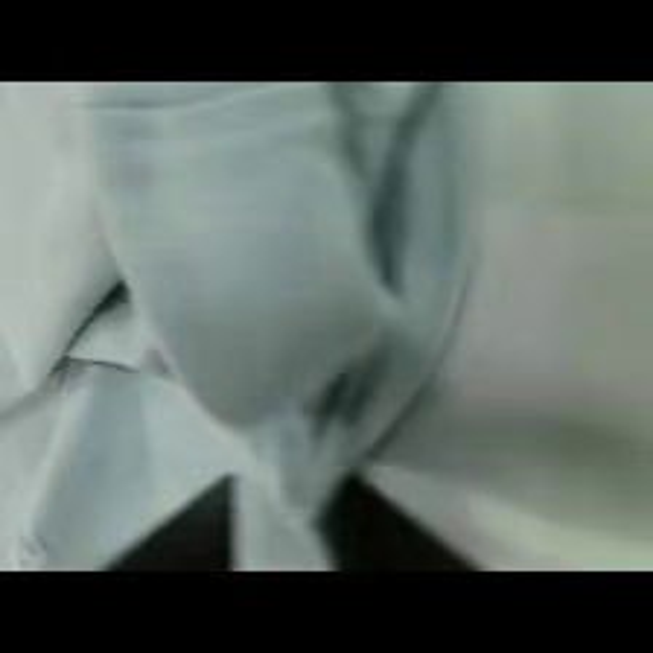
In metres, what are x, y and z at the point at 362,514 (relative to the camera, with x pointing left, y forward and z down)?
(-0.019, 0.164, 0.037)

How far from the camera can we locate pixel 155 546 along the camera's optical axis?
141 mm

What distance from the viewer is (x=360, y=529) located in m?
0.16

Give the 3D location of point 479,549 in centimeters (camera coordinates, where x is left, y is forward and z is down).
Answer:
(-4.5, 15.3, 4.3)

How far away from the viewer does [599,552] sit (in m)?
0.14

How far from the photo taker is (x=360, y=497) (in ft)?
0.57

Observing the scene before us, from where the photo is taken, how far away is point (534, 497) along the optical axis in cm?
13.8

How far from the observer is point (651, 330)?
0.348 feet

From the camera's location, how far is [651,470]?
0.12 meters

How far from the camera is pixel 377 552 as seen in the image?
151 millimetres

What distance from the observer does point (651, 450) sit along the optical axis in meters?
0.12
